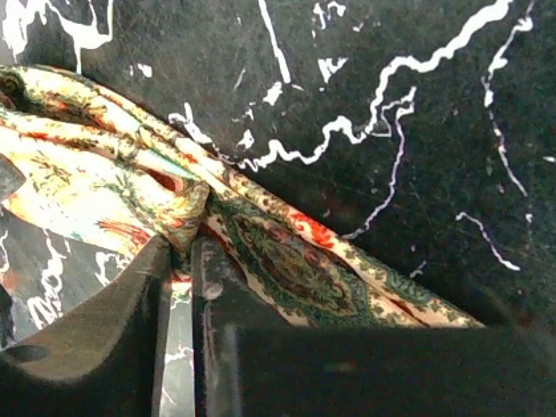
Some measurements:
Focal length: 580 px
* **lens-to-spot at (474, 148) distance:** 9.6 cm
* **depth order the spot at (482, 249) vs the spot at (126, 7) - farther:** the spot at (126, 7)
* **the spot at (353, 171)/the spot at (114, 377) farther from lens:** the spot at (353, 171)
* **Euclidean distance the spot at (474, 148) to the spot at (495, 104):** 0.8 cm
* **dist the spot at (442, 226) to the spot at (353, 171):** 1.9 cm
* **viewer distance to the spot at (495, 104):** 9.0 cm
